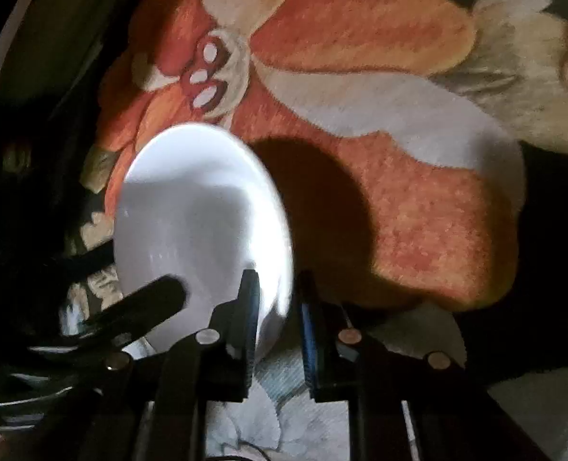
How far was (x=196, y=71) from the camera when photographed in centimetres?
17.4

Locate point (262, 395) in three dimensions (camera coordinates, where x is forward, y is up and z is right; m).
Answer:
(0.155, -0.099, -0.012)

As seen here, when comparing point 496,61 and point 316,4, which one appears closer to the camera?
point 496,61

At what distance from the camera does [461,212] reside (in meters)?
0.103

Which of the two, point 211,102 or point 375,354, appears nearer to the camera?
point 375,354

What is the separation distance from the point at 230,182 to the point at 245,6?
0.423ft

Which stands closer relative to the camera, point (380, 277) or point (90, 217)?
point (380, 277)

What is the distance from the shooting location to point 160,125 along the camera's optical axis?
194mm

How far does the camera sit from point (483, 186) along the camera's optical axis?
0.321 feet

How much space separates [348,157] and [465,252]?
0.217ft

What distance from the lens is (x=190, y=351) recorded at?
2.82 inches

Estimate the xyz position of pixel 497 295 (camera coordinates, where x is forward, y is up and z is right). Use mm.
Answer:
(96, -28, 88)

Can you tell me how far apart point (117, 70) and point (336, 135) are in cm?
25.2

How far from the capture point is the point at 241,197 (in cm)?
13.3

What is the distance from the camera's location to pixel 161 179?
13.2cm

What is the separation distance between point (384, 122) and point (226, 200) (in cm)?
8.1

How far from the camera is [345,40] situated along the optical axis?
12.3 cm

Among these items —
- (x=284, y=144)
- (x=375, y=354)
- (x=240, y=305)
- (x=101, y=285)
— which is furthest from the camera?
(x=101, y=285)

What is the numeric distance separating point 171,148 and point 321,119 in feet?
0.233

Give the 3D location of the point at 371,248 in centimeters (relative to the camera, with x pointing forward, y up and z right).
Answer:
(12.3, -0.8, 3.8)

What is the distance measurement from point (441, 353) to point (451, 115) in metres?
0.093

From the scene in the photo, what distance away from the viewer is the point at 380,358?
69mm

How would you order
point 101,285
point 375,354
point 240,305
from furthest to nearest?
point 101,285, point 240,305, point 375,354
